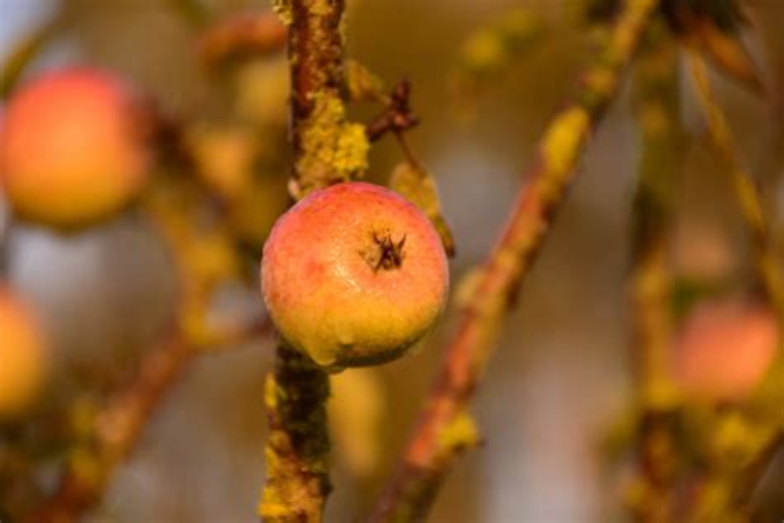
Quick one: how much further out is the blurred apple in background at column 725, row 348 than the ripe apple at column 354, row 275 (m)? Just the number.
0.370

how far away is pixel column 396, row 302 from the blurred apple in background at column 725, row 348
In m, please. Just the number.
0.403

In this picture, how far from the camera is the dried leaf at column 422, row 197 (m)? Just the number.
0.617

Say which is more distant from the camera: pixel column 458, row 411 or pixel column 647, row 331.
pixel column 647, row 331

